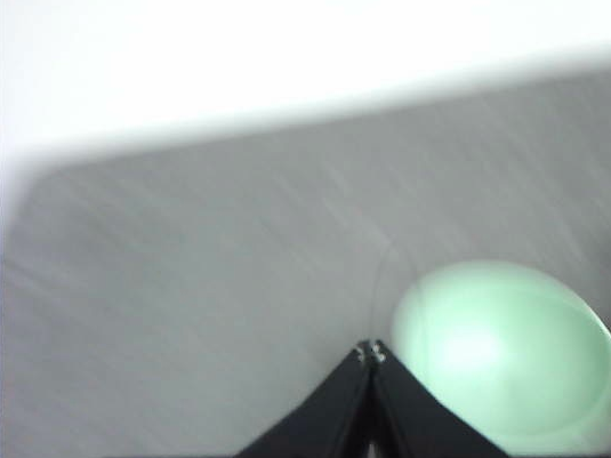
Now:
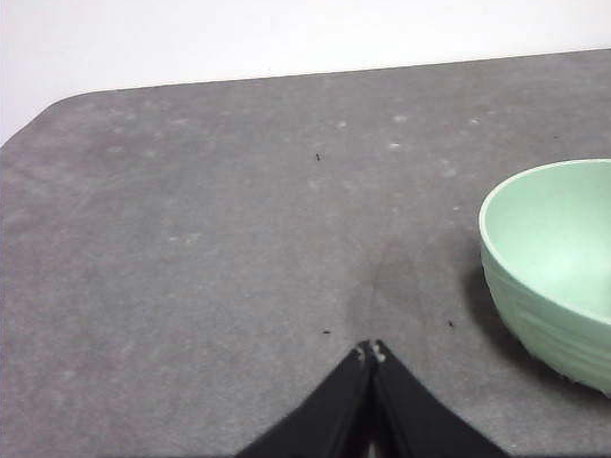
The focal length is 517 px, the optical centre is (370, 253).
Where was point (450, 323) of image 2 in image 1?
hidden
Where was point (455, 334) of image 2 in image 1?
hidden
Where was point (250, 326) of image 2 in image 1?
[240, 416]
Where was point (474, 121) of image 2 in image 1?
[403, 184]
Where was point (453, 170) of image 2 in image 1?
[387, 243]
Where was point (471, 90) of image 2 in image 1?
[400, 144]
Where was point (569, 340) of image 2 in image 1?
hidden
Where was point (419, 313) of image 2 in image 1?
hidden
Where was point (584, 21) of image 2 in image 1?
[495, 62]
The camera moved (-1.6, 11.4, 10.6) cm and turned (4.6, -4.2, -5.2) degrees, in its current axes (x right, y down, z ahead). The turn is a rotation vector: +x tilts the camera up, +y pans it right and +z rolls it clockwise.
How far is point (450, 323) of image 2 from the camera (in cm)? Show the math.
In image 1: hidden, so can't triangulate
Estimated depth ≈ 30.6 cm
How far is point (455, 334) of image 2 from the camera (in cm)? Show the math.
In image 1: hidden, so can't triangulate
Estimated depth ≈ 30.0 cm
